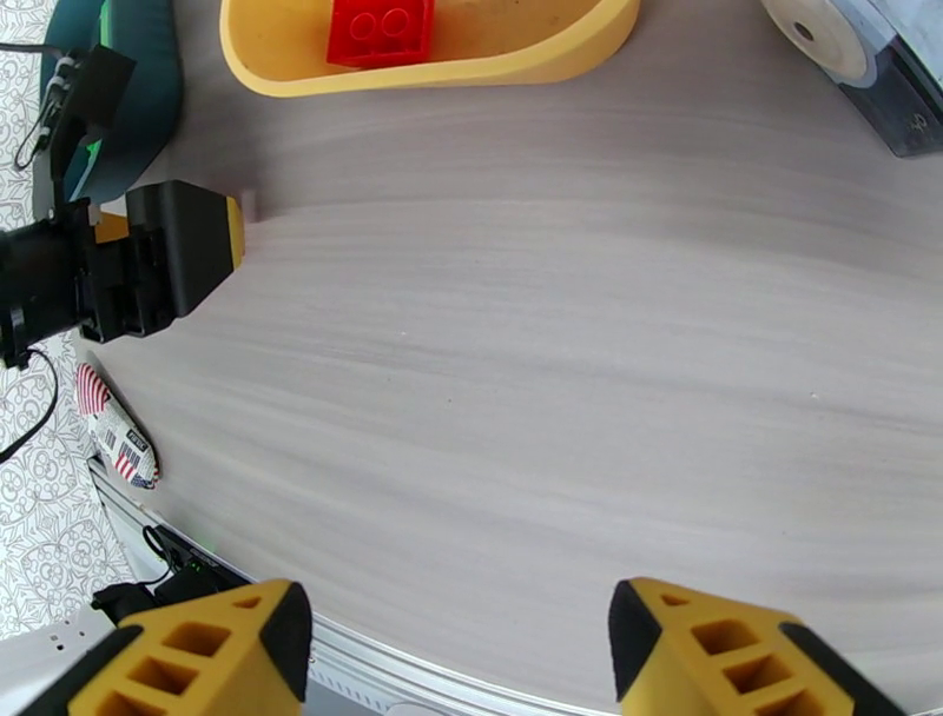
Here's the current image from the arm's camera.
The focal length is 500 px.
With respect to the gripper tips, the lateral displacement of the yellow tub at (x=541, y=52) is sixteen millimetres to the right.
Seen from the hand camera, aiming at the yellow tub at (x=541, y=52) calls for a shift up.
